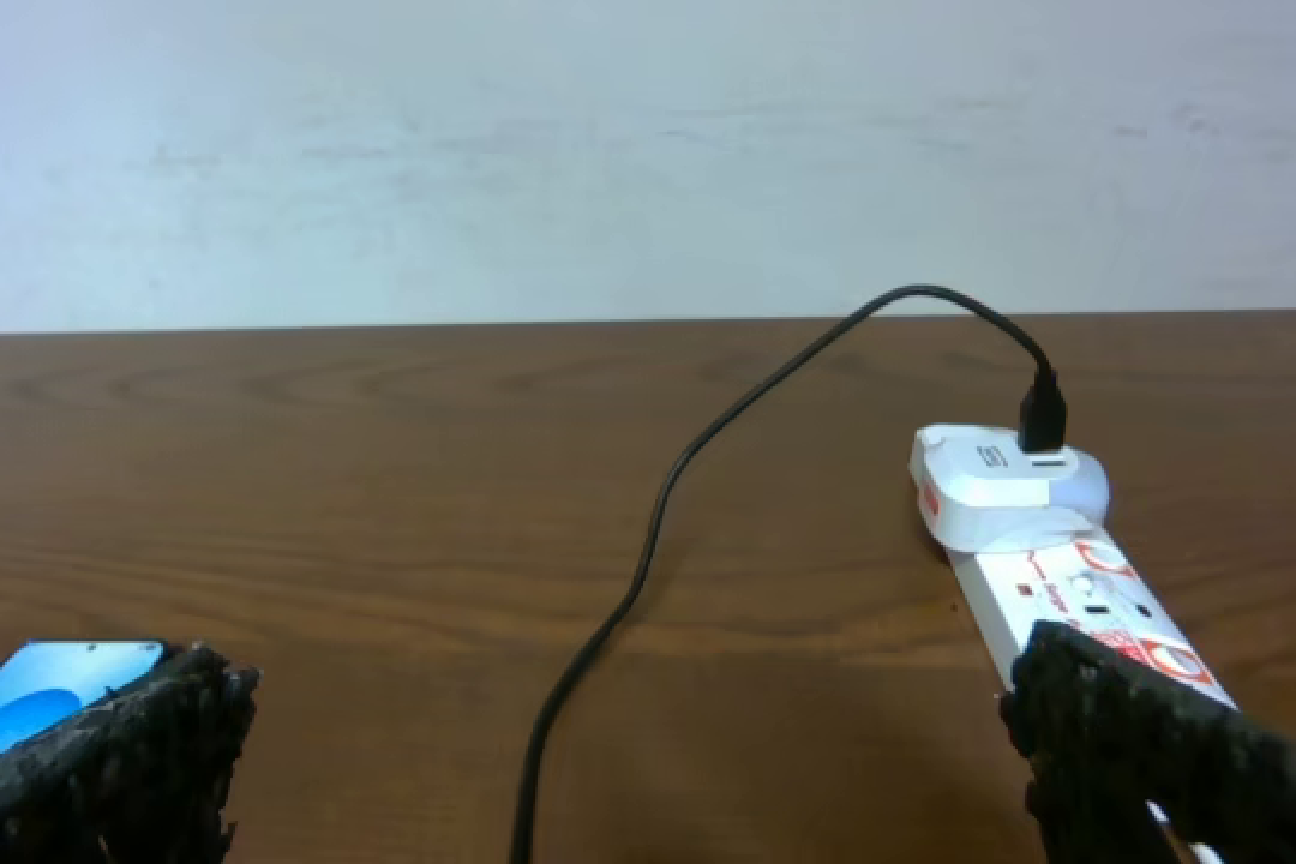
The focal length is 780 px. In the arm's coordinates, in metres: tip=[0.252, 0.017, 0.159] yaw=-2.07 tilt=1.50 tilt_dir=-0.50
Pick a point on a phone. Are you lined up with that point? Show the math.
Phone: pixel (58, 675)
Going straight down, the gripper lands: below the image
Offset right in the image ≈ -0.240 m
Offset up in the image ≈ 0.168 m
Image right, in the arm's axes = (cos(yaw), sin(yaw)) = (cos(-2.07), sin(-2.07)) = (-0.479, -0.878)
Image up, in the arm's axes = (-sin(yaw), cos(yaw)) = (0.878, -0.479)
Move = offset right × image right + offset up × image up = -0.240 × (-0.479, -0.878) + 0.168 × (0.878, -0.479) = (0.262, 0.130) m
Goal = tip + move = (0.252, 0.017) + (0.262, 0.130) = (0.514, 0.147) m
Distance to move = √(0.262² + 0.130²) = 0.292 m
Lined up (within 0.02 m)? 0.292 ≥ 0.02, so no
